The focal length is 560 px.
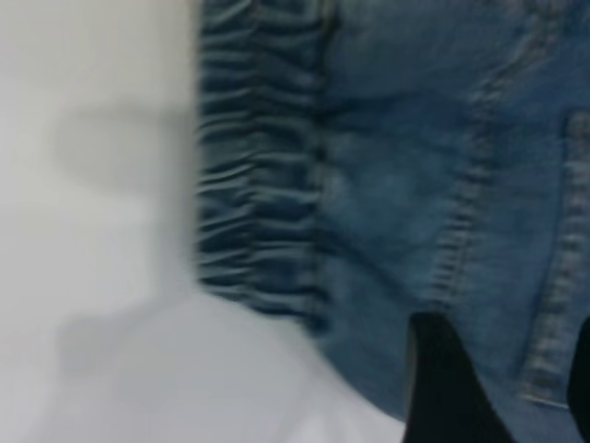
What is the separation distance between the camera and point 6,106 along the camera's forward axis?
7.43 inches

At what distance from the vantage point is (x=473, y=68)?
7.79 inches

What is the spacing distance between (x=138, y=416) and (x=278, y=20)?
0.480 ft

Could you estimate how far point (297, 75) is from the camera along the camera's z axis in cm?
18.9

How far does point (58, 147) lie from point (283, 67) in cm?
8.1

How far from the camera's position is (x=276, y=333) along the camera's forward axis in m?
0.214

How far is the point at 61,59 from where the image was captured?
0.628 ft

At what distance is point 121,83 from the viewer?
196 mm

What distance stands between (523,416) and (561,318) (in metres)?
0.043

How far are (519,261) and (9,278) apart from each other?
18.5cm

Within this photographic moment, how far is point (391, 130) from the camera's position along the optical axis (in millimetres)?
204

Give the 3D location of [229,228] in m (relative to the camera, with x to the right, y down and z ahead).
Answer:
(-0.025, 0.000, 0.193)

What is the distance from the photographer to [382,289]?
21.2cm

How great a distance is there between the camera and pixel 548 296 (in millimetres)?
225

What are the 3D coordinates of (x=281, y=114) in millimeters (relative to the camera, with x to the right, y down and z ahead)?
(-6, -38, 189)

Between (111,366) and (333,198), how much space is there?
99mm

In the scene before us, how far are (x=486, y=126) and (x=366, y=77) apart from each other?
5.2cm

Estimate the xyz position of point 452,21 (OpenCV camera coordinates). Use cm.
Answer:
(5.0, -6.8, 18.7)
